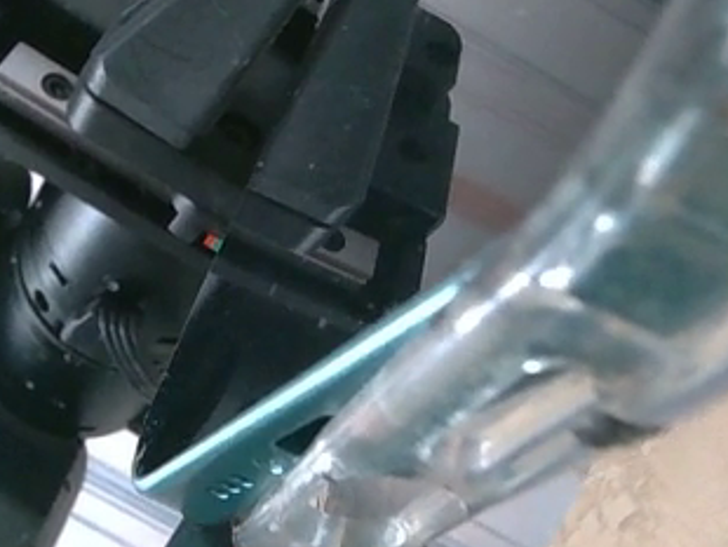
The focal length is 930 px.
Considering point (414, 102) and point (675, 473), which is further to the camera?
point (675, 473)

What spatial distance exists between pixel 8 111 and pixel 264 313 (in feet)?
0.19

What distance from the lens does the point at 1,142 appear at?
154mm

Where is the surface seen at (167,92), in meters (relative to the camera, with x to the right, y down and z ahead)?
(-0.030, -0.028, 0.138)

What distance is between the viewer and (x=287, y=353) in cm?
16.9

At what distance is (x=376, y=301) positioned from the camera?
0.551ft

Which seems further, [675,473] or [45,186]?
[675,473]

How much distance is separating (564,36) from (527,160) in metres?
0.10

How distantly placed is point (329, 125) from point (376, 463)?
83mm

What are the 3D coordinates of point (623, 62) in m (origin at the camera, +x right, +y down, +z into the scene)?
(0.195, -0.161, 0.707)

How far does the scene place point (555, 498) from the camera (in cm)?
71.8

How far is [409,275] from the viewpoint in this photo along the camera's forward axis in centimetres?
17.2

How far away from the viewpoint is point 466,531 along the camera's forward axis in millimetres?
712

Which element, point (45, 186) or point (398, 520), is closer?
point (398, 520)

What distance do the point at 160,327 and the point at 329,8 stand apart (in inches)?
3.29

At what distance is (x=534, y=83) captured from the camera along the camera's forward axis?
69.5 centimetres

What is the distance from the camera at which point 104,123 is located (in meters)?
0.14
